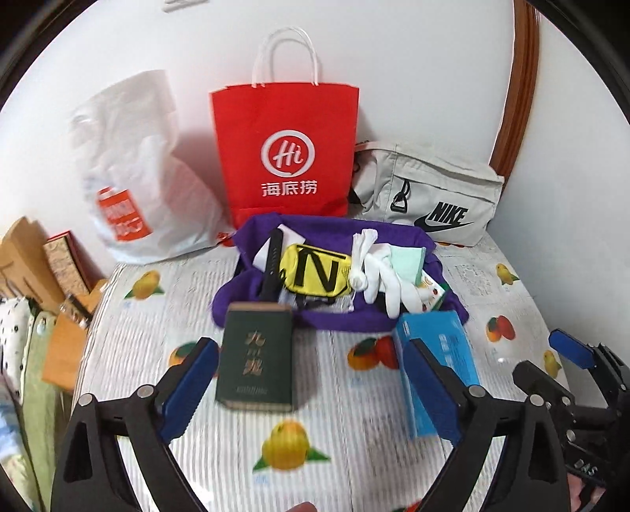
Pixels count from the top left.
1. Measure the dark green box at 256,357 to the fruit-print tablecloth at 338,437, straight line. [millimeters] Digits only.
136
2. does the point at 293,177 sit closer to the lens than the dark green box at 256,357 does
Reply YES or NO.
NO
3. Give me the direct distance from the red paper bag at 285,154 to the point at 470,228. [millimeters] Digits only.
405
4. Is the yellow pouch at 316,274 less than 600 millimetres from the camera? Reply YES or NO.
YES
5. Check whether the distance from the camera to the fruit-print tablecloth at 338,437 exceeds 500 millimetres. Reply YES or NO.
NO
